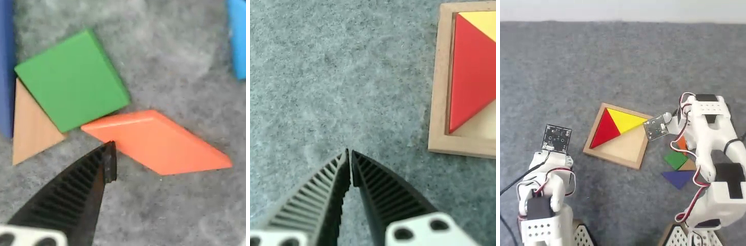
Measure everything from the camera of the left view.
How far away from the viewer does the green square at x=71, y=81 sit? Answer in a sentence.
It's roughly 11.0 centimetres from the lens.

the green square at x=71, y=81 how wide
Tell me briefly.
Somewhere near 3.7 centimetres.

Camera distance of the small wood-coloured triangle at x=31, y=123? Tell me briefly.
Approximately 11.9 centimetres.

